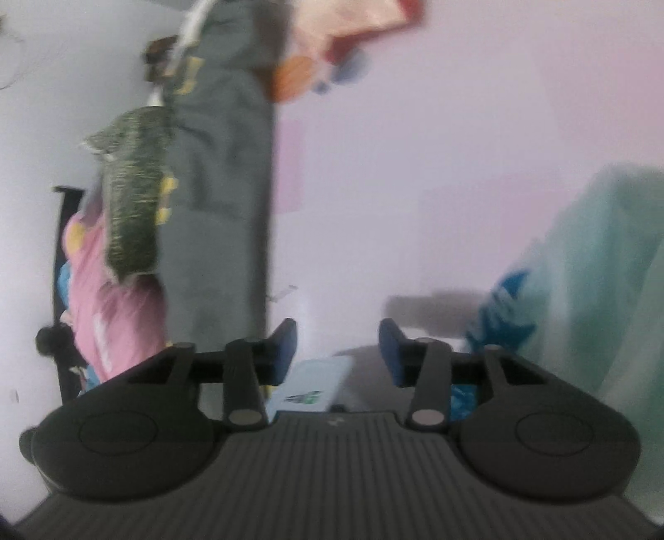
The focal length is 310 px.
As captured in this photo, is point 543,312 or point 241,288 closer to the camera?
point 543,312

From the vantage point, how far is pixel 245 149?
0.920 ft

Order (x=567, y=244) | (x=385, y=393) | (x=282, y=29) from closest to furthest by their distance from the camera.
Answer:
(x=567, y=244)
(x=385, y=393)
(x=282, y=29)

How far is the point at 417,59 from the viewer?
19.6 cm

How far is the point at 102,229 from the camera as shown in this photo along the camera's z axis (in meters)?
0.529

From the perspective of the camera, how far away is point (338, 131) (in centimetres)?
24.3

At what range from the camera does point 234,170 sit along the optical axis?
0.916 ft

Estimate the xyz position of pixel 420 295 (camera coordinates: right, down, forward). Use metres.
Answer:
(0.052, 0.024, 0.188)

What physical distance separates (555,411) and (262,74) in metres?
0.353

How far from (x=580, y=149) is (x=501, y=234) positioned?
0.070m

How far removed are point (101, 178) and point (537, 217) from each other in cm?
84.9

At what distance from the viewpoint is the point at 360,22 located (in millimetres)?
204

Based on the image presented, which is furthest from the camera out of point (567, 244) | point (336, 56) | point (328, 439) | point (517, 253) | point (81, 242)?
point (81, 242)

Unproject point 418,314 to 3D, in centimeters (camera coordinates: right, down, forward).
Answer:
(5.1, 3.6, 18.8)

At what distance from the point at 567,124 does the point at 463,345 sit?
0.468 ft

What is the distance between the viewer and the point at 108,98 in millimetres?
1684

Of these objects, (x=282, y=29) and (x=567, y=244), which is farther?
(x=282, y=29)

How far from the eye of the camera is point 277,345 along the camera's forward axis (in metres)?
0.098

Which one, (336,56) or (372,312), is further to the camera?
(336,56)

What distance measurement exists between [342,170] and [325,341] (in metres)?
0.134

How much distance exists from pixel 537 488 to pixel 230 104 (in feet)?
1.152

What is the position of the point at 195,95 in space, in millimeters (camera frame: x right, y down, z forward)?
(-166, -189, 301)

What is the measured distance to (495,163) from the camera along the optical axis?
6.27 inches
